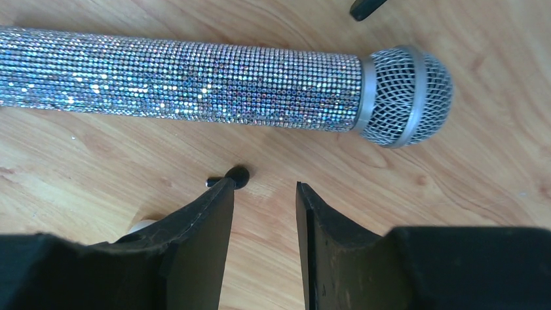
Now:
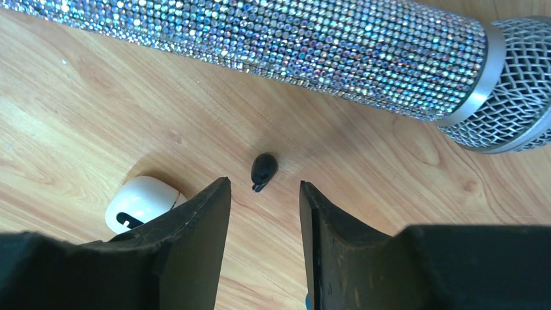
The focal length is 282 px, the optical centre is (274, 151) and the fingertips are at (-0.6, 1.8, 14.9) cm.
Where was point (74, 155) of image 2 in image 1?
[86, 212]
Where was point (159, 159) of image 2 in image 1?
[156, 203]
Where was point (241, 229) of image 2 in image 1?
[236, 255]
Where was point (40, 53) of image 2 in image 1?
[55, 134]
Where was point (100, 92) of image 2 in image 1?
[102, 156]
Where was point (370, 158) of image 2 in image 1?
[329, 172]
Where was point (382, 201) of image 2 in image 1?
[351, 207]
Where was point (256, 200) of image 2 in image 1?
[244, 226]
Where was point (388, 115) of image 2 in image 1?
[329, 134]
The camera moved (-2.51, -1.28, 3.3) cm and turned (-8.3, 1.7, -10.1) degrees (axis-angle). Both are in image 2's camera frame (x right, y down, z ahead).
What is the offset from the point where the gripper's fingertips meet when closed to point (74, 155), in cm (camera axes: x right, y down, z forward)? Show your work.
Match in image 1: (86, 212)
Lens distortion: small
Corrected for the turn = (86, 212) rotated by (8.3, -1.7, 10.1) degrees = (72, 137)
Disparity in y = 137 - 155 = -18 px
Pixels from centre = 137 - 151 = -14 px
Depth = (focal length * move down - pixels from centre * move ahead) / disparity = (282 * (-1.28) - (-14) * 3.3) / (-18) = (-360.96 - (-46.2)) / (-18) = -314.76 / (-18) = 17.5 cm
Right of the camera ~ -12.6 cm
Down from the camera ~ 0.2 cm
Offset = (right, down, depth) - fingertips = (-12.6, 0.2, 17.5) - (-0.6, 1.8, 14.9) = (-12.0, -1.6, 2.6) cm
Would closing now pinch that exact spot? no
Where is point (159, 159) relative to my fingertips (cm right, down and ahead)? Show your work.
Match in image 1: (156, 203)
Lens distortion: small
Corrected for the turn = (156, 203) rotated by (8.3, -1.7, 10.1) degrees = (144, 140)
Disparity in y = 140 - 159 = -19 px
Pixels from centre = 140 - 151 = -11 px
Depth = (focal length * move down - pixels from centre * move ahead) / disparity = (282 * (-1.28) - (-11) * 3.3) / (-19) = (-360.96 - (-36.3)) / (-19) = -324.66 / (-19) = 17.1 cm
Right of the camera = (x - centre x) * depth / focal length = (159 - 274) * 17.1 / 282 = -7.0 cm
Down from the camera = (y - centre y) * depth / focal length = (159 - 151) * 17.1 / 282 = 0.5 cm
Offset = (right, down, depth) - fingertips = (-7.0, 0.5, 17.1) - (-0.6, 1.8, 14.9) = (-6.4, -1.3, 2.2) cm
Would closing now pinch that exact spot? no
